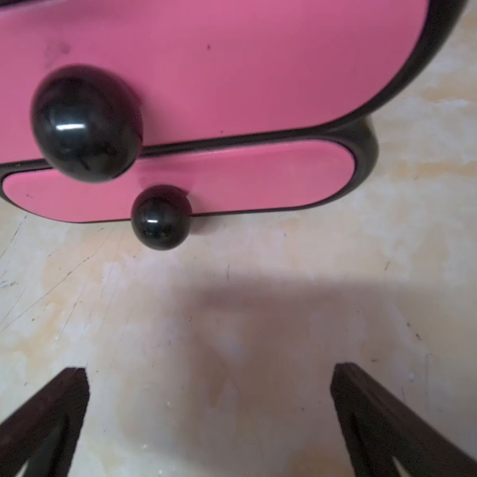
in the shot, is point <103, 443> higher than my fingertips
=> No.
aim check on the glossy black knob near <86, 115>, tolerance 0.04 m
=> no
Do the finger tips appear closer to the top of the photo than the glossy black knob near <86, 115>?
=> No.
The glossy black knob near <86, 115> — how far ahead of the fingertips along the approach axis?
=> Still 1.9 cm.
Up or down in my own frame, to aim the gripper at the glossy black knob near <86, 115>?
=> Move up.
